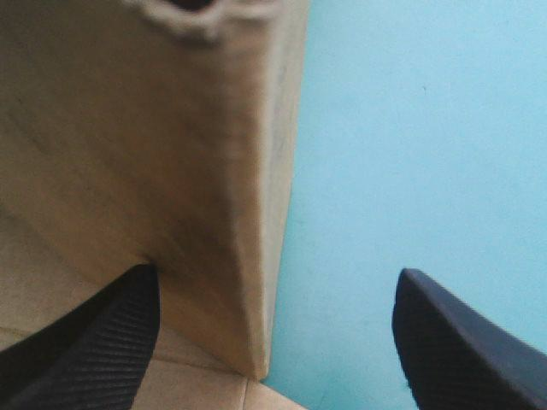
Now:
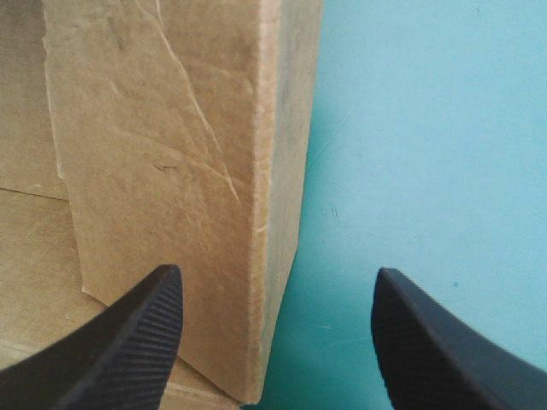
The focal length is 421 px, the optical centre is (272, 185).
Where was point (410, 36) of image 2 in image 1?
[351, 109]
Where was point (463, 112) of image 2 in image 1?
[405, 186]
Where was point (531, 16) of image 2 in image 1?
[468, 101]
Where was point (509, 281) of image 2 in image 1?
hidden
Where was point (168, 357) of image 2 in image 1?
on the gripper
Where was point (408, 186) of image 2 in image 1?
[347, 262]
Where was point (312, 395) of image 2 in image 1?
out of view
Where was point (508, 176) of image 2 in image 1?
[454, 256]
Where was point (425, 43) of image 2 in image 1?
[366, 117]
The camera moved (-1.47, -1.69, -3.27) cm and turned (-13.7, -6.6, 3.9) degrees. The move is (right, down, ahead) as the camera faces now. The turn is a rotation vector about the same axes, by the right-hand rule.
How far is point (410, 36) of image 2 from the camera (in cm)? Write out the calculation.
Same point in image 1: (351, 109)
Lens distortion: small
Corrected for the turn = (351, 109) rotated by (13.7, 6.6, -3.9) degrees = (402, -14)
Disparity in y = -14 - 36 = -50 px
Pixels from centre = -14 - 185 = -199 px
Depth = (focal length · move down - pixels from centre · move ahead) / disparity = (421 · (-1.69) - (-199) · (-3.27)) / (-50) = (-711.49 - 650.73) / (-50) = -1362.22 / (-50) = 27.2 cm
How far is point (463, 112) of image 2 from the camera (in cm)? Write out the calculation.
Same point in image 1: (405, 186)
Lens distortion: small
Corrected for the turn = (405, 186) rotated by (13.7, 6.6, -3.9) degrees = (462, 69)
Disparity in y = 69 - 112 = -43 px
Pixels from centre = 69 - 185 = -116 px
Depth = (focal length · move down - pixels from centre · move ahead) / disparity = (421 · (-1.69) - (-116) · (-3.27)) / (-43) = (-711.49 - 379.32) / (-43) = -1090.81 / (-43) = 25.4 cm
